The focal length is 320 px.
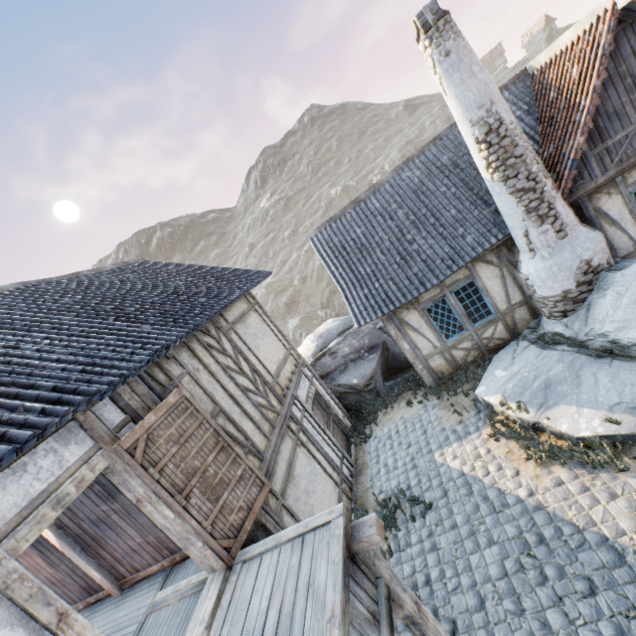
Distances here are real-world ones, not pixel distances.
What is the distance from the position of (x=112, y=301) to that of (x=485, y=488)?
8.35m

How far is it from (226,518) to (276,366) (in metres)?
4.50

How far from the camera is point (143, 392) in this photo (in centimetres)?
468

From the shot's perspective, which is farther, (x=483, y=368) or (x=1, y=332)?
(x=483, y=368)

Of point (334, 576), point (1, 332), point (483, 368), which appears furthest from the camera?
point (483, 368)

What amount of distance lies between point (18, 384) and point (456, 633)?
673 cm

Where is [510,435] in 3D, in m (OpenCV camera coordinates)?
(4.05, 2.48, 6.70)

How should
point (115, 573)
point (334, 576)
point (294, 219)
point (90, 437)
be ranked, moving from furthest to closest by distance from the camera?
point (294, 219)
point (115, 573)
point (90, 437)
point (334, 576)

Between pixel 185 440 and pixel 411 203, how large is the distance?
8.47 meters

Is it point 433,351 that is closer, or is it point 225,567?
point 225,567

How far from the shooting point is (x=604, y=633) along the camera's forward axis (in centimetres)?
383

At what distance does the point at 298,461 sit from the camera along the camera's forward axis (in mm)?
6996

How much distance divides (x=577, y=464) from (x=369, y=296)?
18.7 ft

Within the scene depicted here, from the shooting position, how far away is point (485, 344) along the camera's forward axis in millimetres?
9266

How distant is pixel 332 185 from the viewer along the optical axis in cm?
7269

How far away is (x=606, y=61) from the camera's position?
6.17 meters

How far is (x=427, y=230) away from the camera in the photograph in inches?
355

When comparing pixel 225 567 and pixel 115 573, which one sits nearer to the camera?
pixel 225 567

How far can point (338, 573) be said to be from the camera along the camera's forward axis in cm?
314

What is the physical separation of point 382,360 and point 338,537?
27.2ft

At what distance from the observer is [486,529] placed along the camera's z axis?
562 centimetres

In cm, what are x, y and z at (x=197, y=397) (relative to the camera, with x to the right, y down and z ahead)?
(-210, 139, 553)

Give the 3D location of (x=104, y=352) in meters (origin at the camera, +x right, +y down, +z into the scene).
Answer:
(-2.89, 0.46, 4.30)
